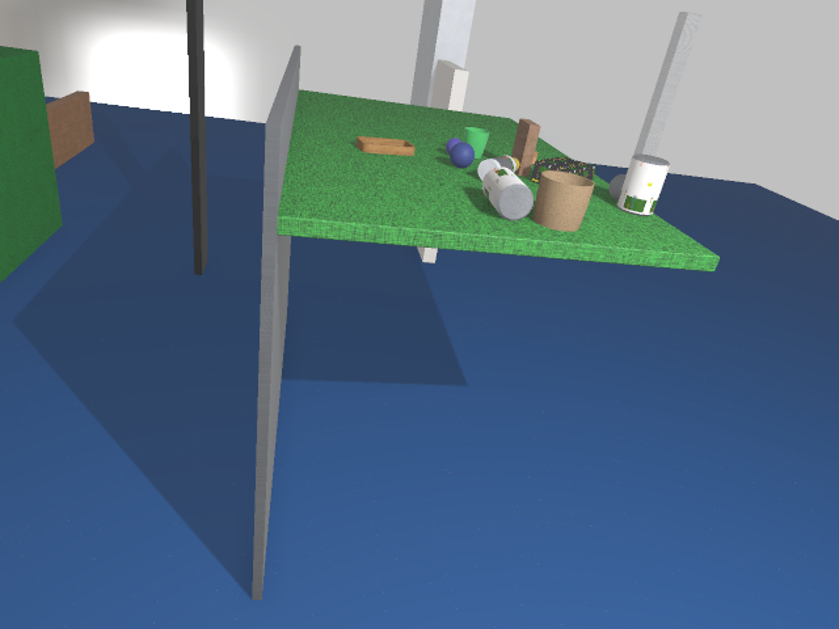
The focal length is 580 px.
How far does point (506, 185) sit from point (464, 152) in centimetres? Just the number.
31
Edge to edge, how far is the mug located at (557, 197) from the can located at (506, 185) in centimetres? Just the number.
1
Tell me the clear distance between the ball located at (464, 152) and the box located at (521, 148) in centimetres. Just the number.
11
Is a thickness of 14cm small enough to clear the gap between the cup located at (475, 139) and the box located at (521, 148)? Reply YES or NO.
NO.
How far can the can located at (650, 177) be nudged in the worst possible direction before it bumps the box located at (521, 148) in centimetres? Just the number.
22
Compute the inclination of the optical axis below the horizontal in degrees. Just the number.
27
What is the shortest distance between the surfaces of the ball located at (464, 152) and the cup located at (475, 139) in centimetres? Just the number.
9
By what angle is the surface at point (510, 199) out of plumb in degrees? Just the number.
0
